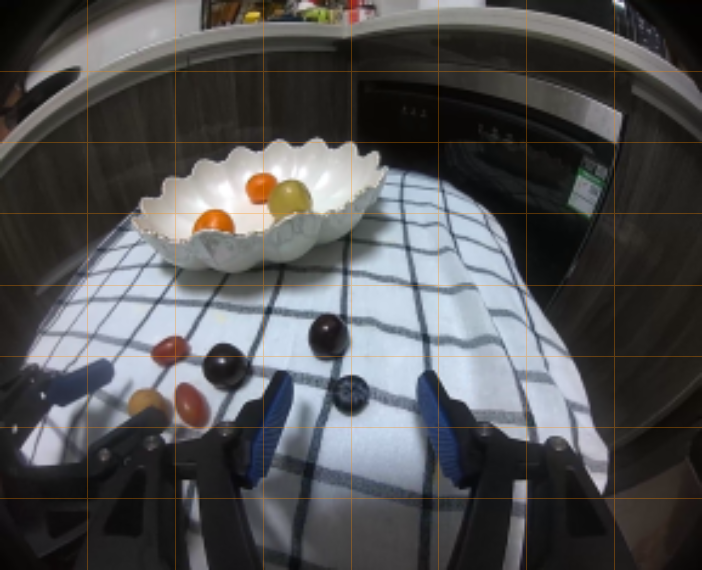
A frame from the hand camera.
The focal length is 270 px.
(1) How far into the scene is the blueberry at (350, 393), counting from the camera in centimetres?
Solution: 14.1 cm
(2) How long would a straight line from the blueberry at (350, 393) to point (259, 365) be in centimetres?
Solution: 6.6 cm
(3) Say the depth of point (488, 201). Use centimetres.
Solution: 41.7 cm
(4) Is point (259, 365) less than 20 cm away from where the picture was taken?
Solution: yes
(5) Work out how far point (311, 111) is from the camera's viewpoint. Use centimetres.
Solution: 55.1 cm
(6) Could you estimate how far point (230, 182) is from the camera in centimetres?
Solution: 33.9 cm
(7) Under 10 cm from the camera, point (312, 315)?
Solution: no
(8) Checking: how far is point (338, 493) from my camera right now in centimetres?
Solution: 11.0 cm
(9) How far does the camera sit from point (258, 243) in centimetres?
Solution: 17.9 cm
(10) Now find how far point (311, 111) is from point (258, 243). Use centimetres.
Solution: 57.4 cm
